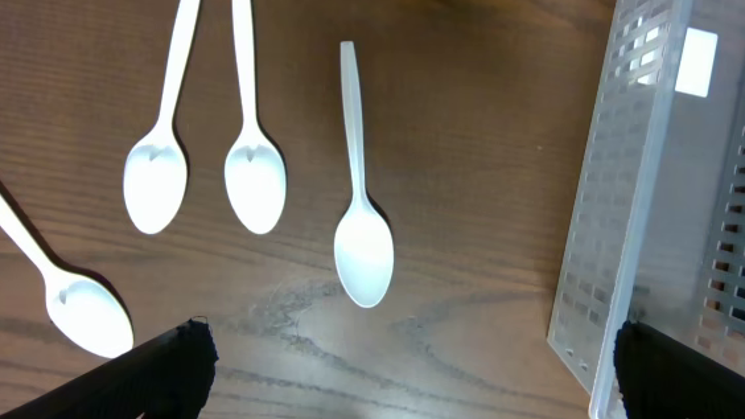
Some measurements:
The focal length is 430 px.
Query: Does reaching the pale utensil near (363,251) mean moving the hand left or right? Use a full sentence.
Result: With respect to the fingers, the pale utensil near (363,251) is located on the left.
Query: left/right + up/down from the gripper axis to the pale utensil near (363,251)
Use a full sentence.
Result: To center the pale utensil near (363,251) on the tool axis, the gripper moves 3.0 centimetres to the left and 8.5 centimetres down.
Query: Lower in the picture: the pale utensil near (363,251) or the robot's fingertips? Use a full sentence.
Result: In the picture, the robot's fingertips appear lower than the pale utensil near (363,251).
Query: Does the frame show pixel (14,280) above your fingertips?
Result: Yes.
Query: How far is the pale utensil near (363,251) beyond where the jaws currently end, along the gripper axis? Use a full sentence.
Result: For the fingertips to be even with the pale utensil near (363,251), the arm must advance 16.5 centimetres.
